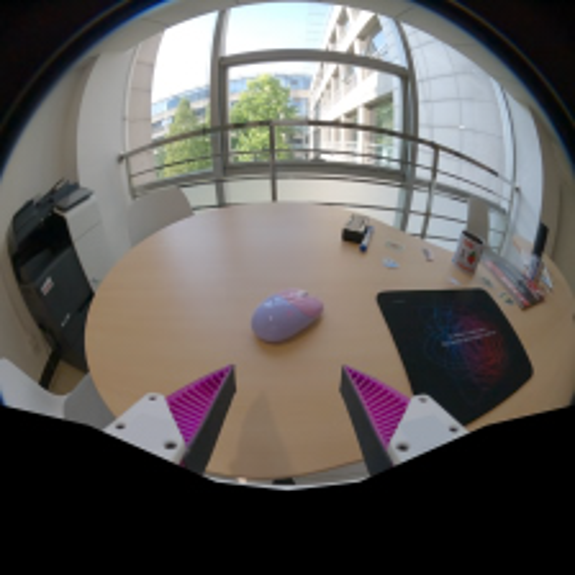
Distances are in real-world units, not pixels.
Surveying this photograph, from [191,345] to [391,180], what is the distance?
71.66 inches

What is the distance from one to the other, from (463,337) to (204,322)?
370mm

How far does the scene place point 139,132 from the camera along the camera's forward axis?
3.961 ft

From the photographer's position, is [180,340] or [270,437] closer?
[270,437]

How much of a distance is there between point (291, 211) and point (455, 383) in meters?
0.616

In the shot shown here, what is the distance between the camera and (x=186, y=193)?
160.2 centimetres

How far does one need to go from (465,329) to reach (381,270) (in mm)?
191

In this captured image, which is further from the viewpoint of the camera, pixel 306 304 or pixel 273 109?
pixel 273 109

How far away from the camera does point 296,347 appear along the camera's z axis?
254mm

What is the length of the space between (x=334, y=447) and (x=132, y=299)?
0.378 meters

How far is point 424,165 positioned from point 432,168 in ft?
0.226

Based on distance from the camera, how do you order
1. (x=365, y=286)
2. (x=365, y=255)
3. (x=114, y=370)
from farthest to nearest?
(x=365, y=255) > (x=365, y=286) > (x=114, y=370)

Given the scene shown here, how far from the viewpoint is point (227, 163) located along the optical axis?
1.487 meters

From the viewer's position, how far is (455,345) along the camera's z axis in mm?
233

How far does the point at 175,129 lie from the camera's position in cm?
126.4

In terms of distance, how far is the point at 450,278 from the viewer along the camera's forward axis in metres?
0.366

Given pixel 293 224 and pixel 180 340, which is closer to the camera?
pixel 180 340

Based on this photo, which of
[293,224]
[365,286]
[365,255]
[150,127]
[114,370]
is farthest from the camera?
[150,127]

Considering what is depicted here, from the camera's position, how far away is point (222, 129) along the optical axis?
4.136 feet

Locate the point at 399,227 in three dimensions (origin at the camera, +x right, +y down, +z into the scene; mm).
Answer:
(954, -511, 1712)

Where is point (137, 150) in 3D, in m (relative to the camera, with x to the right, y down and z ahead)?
(-1.244, -1.129, 1.252)

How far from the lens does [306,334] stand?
10.60 inches

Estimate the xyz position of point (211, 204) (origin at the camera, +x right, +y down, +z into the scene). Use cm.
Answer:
(-61.7, -67.1, 166.5)
